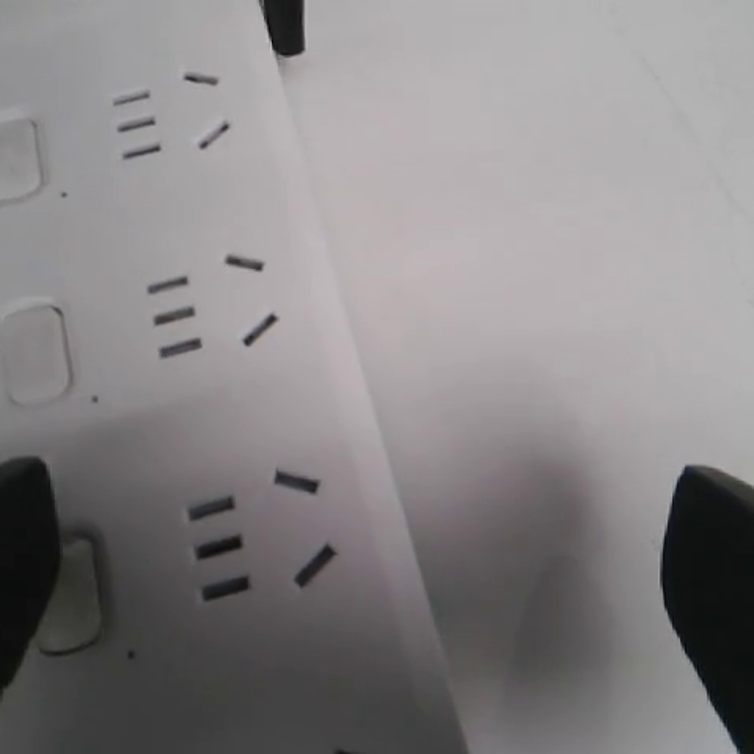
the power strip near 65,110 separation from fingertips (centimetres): 9.7
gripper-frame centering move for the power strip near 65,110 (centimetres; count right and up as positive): -5.4, 6.3
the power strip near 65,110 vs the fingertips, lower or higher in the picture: higher
